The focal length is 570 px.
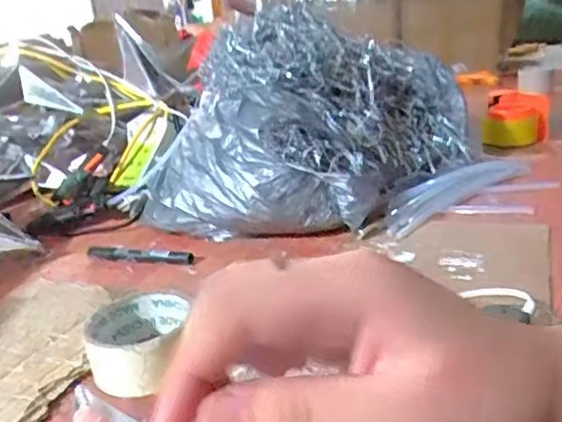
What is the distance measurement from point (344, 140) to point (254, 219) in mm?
143

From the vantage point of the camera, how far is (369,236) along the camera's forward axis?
24.96 inches

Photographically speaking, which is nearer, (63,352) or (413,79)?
(63,352)

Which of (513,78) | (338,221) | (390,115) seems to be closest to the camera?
(338,221)

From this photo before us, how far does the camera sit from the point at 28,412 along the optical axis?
0.406 meters

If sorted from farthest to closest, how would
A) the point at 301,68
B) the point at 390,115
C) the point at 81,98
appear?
the point at 81,98, the point at 390,115, the point at 301,68

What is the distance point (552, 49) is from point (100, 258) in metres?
2.172

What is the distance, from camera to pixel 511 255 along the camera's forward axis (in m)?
0.645

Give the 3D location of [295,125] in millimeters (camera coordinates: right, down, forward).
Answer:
(16, -97, 652)

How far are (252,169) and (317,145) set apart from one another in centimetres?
8.2

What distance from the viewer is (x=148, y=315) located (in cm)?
48.6

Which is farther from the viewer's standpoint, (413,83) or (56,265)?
(413,83)

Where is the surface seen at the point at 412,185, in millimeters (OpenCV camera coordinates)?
(167, -32, 723)

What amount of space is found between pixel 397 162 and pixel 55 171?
1.962ft

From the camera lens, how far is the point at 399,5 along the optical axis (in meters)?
1.922

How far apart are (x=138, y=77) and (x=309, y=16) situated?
1.257 ft

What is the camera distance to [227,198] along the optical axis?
66.7 centimetres

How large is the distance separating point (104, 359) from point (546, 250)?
478 millimetres

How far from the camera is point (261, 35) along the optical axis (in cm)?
73.8

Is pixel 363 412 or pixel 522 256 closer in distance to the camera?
pixel 363 412

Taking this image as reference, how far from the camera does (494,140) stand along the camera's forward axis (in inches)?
37.02

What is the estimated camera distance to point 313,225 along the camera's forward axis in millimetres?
639

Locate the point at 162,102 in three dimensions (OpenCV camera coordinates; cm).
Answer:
(-20.1, -18.5, 98.2)
